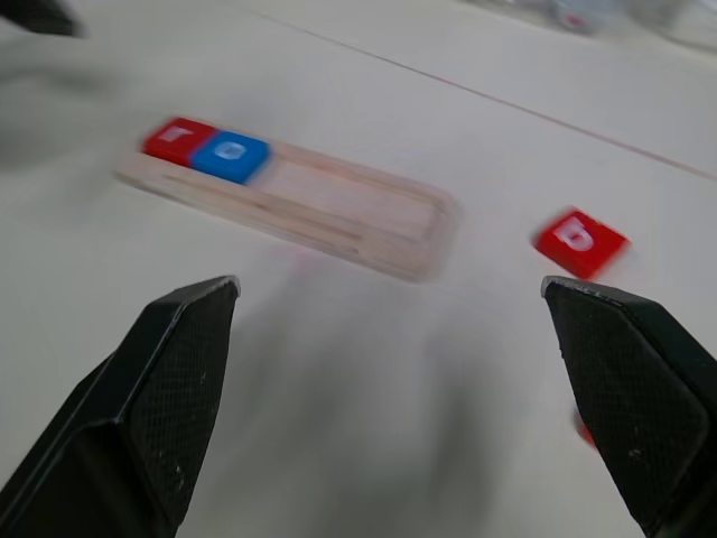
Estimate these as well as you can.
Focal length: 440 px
To reach the blue block at pixel column 230, row 156, does the wooden tray at pixel column 376, row 219 need to go left or right, judging by the image?
Options: left | right
Answer:
left
Does the blue block at pixel column 230, row 156 have a width smaller than 20 mm?
Options: No | Yes
Answer:
No
Which horizontal direction does the red block at pixel column 576, row 241 take toward the blue block at pixel column 230, row 156 in this image, right or left?
Options: right | left
Answer:
left
